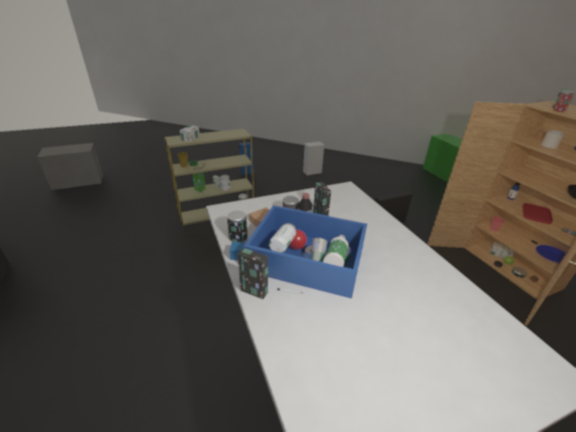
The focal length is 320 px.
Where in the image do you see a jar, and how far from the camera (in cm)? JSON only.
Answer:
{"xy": [283, 238], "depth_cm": 113.9}

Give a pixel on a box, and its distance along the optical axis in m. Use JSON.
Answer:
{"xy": [321, 199], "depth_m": 1.372}

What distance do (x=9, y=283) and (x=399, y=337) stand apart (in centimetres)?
238.9

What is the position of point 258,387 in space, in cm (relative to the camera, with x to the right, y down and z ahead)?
(-14.1, 82.5, 154.7)

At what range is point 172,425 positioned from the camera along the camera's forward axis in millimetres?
1398

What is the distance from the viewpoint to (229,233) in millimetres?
1326

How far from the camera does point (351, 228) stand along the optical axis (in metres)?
1.29

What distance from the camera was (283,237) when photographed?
3.751 feet

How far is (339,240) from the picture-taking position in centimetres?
119.0

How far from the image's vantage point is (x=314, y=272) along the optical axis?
1.09m

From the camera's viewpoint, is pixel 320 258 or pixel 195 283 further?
pixel 195 283

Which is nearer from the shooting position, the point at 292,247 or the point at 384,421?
the point at 384,421

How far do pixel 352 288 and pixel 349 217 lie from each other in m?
0.52

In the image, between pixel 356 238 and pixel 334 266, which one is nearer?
pixel 334 266

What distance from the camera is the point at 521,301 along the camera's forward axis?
2055 millimetres

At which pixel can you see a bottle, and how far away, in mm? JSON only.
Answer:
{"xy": [337, 251], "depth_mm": 1109}

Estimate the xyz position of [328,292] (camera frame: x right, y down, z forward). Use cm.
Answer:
(14.3, 26.8, 112.0)

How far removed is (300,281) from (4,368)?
1609 millimetres

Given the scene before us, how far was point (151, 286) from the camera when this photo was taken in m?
2.08

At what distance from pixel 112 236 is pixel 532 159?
10.133ft
